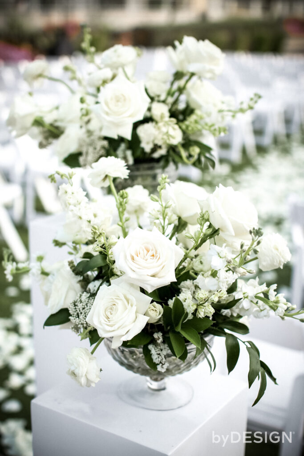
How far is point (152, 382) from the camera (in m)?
1.030
